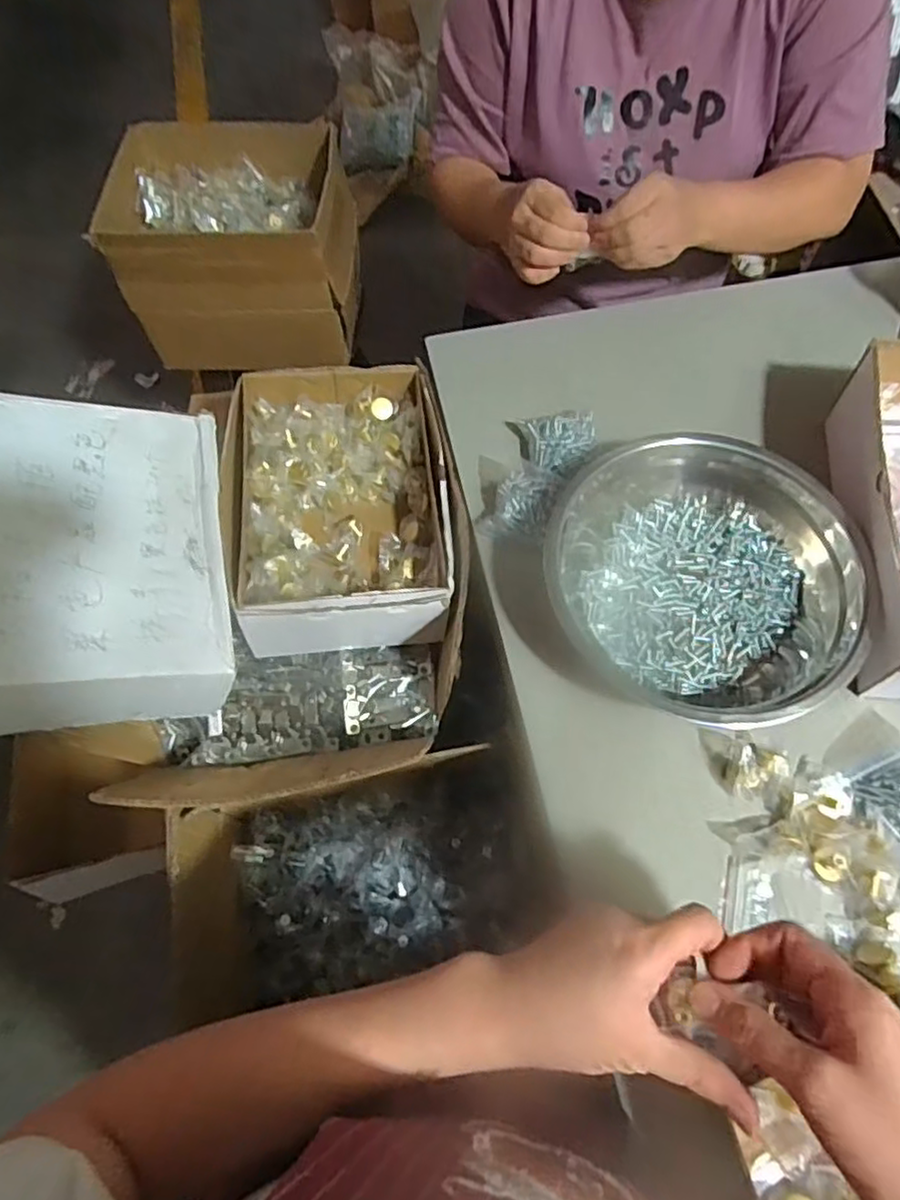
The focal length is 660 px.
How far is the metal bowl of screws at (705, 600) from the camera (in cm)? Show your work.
Endpoints: (543, 578), (866, 578)
True span ~ 27.0 cm
Apparent span = 866 - 543 = 323 px
Depth = focal length * true span / apparent span = 660 * 27.0 / 323 = 55.2 cm
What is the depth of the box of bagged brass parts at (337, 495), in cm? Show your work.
Endpoints: (337, 368), (337, 651)
True span ~ 29.5 cm
Apparent span = 651 - 368 = 283 px
Depth = focal length * true span / apparent span = 660 * 29.5 / 283 = 68.8 cm
